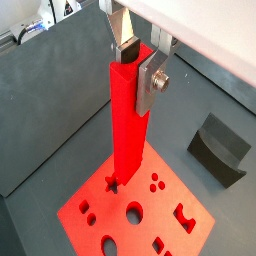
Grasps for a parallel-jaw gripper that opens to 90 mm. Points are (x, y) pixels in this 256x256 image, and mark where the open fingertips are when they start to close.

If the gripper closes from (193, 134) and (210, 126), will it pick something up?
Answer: No

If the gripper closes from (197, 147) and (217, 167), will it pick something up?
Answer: No

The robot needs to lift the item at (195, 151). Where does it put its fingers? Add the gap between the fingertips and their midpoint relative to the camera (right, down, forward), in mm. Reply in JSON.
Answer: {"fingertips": [[197, 161], [214, 149]], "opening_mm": 57, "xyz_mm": [205, 50, 394]}

